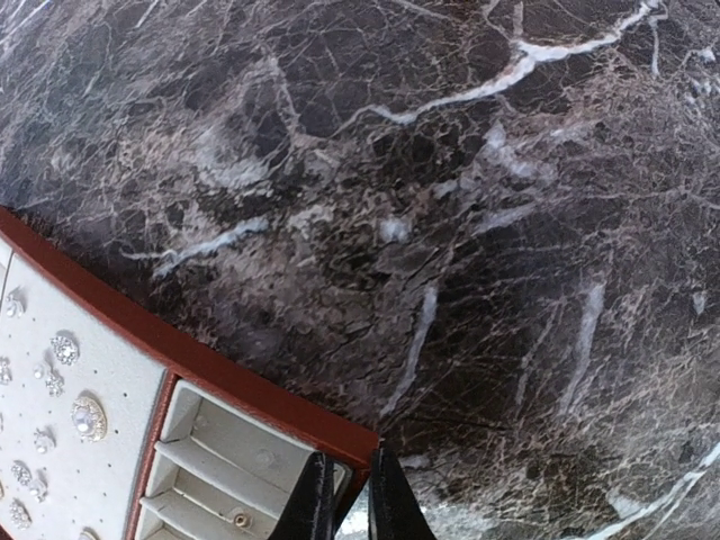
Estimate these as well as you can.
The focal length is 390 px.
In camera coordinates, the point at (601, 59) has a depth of 10.3 centimeters.
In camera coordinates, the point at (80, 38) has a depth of 14.1 centimeters.
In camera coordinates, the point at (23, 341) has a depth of 12.6 centimeters.
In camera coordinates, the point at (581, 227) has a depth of 10.4 centimeters.
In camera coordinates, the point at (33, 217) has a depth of 13.8 centimeters.
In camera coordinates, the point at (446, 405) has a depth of 10.8 centimeters.
